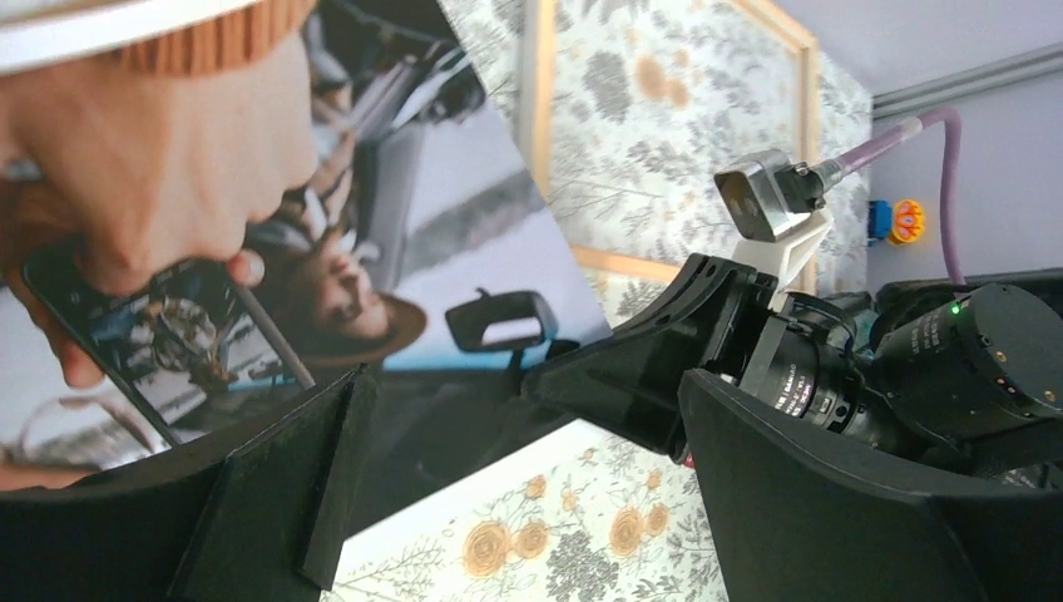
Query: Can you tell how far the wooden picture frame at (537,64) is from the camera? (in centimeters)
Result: It's roughly 40 centimeters from the lens.
